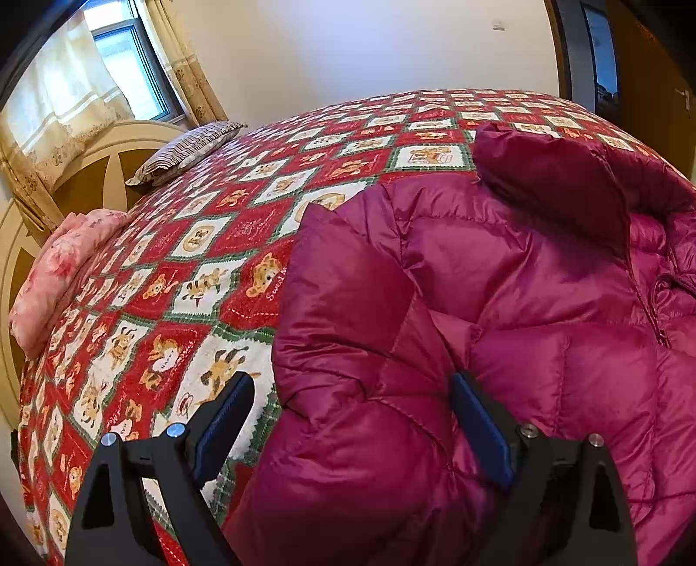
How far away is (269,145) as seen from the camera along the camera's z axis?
0.570 meters

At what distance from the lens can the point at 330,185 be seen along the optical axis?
0.278m

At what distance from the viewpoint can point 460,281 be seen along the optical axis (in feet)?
0.378

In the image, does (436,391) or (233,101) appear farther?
(233,101)

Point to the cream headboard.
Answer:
[108,147]

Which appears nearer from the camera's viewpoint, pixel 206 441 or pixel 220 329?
pixel 206 441

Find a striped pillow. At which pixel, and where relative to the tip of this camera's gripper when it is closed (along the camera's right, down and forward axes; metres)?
(187,152), offset (-0.726, -0.691, 0.770)

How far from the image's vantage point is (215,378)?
0.491 feet

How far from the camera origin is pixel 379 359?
9.6 centimetres

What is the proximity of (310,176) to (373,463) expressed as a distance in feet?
1.098

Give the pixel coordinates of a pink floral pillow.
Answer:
(60, 270)

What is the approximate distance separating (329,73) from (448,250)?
6.634 feet

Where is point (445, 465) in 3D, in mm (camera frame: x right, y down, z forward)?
(33, 57, 76)

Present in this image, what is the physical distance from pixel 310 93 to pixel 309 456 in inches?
84.26

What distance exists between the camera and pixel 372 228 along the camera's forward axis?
0.143 metres

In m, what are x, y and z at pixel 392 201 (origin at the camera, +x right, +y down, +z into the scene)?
(0.025, -0.058, 0.151)

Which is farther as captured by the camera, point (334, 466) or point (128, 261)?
point (128, 261)

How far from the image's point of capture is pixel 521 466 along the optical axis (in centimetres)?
5.1

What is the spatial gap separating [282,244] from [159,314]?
0.504ft

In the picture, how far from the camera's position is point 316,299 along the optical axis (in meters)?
0.102
